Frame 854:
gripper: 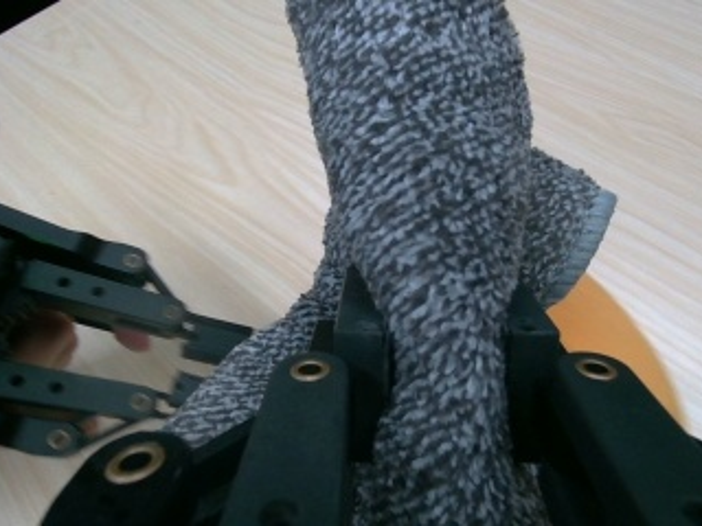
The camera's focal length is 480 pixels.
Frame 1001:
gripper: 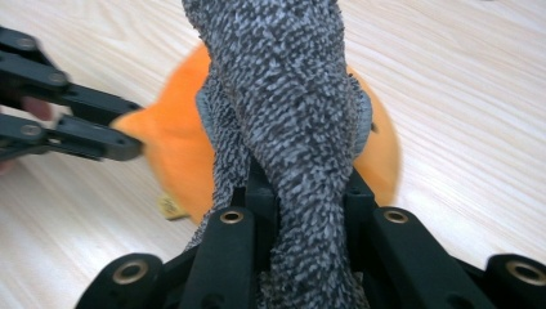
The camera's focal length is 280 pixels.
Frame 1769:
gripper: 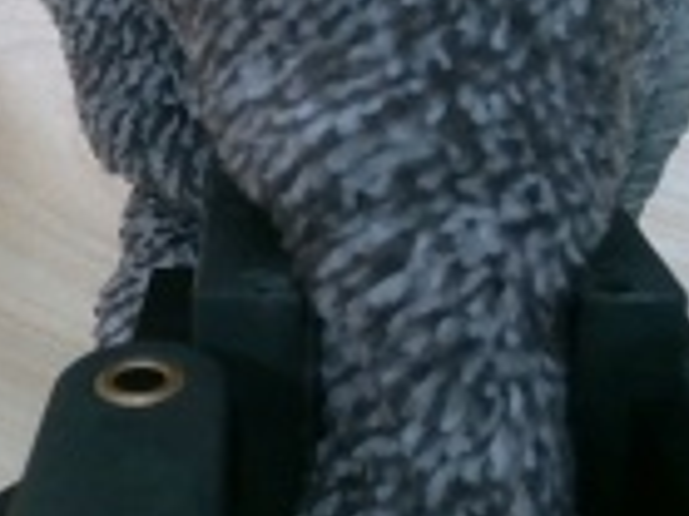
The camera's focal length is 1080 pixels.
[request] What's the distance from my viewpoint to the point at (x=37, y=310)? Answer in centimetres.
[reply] It's about 17 cm away.
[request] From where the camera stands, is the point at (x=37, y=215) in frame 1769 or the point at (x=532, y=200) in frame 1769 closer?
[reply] Should be the point at (x=532, y=200) in frame 1769.
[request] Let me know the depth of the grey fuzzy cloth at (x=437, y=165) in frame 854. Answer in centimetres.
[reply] 7 cm or so.
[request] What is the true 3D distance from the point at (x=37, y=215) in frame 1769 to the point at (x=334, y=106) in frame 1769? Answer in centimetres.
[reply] Close to 12 cm.
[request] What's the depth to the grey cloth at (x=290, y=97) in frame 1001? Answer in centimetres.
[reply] 7 cm.
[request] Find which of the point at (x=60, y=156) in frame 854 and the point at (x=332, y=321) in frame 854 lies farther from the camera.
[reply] The point at (x=60, y=156) in frame 854, it's more distant.
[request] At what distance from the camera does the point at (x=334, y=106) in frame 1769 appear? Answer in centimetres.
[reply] Somewhere near 7 cm.
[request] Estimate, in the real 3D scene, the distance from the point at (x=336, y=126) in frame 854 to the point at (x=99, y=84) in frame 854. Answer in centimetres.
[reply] About 38 cm apart.
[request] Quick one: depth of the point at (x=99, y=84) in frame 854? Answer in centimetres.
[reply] 38 cm from the camera.
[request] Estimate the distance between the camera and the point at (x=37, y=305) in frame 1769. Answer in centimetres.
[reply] That's 17 cm.
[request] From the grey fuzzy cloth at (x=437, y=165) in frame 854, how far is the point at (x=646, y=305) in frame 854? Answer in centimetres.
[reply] About 22 cm, straight-line.
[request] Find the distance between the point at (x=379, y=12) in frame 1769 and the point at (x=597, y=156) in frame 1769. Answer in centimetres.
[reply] Approximately 2 cm.
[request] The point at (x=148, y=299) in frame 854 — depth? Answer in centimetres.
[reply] About 17 cm from the camera.
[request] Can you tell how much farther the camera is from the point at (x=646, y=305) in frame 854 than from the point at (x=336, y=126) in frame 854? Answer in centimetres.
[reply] The gap is 16 cm.
